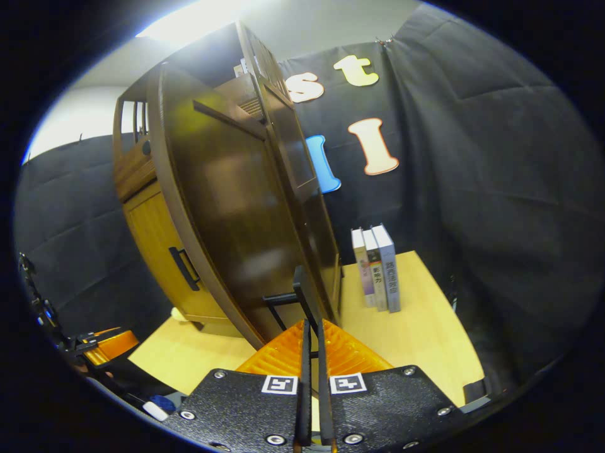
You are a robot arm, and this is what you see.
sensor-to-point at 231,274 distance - 14.3 cm
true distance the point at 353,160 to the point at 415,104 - 44.4 cm
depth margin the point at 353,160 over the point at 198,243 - 77.7 cm
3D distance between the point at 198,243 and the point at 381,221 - 96.1 cm
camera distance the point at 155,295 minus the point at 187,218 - 102.1 cm
